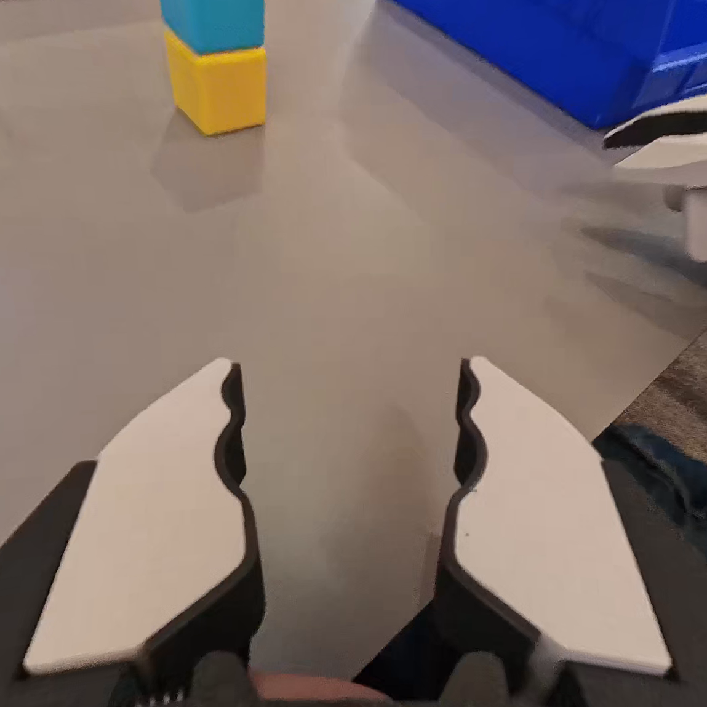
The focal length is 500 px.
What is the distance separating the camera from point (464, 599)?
6.7 cm

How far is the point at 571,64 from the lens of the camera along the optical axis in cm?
37.8

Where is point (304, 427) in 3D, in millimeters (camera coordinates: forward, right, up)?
(189, -19, -30)

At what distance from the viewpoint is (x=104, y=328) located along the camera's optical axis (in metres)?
0.205

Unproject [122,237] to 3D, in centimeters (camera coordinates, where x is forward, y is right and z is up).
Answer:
(24.2, -11.0, 5.3)

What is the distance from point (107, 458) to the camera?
8.9cm

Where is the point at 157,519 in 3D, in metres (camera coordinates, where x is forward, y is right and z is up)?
(0.076, -0.031, -0.027)

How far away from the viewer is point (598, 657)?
57 mm

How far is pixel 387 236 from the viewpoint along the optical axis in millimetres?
272

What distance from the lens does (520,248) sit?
284 millimetres

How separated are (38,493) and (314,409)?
0.321 ft

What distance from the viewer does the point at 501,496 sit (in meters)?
0.081

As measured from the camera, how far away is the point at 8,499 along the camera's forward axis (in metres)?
0.156

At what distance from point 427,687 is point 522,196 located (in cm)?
27.6
